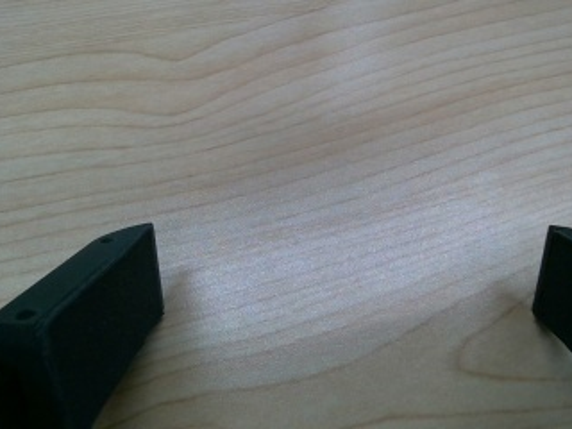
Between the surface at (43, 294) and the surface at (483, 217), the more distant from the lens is the surface at (483, 217).
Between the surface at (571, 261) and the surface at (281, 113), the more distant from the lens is the surface at (281, 113).
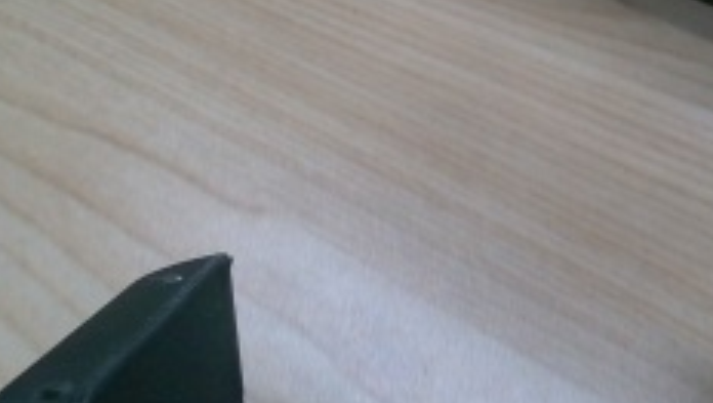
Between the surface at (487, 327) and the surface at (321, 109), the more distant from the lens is the surface at (321, 109).
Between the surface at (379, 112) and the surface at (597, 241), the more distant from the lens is the surface at (379, 112).
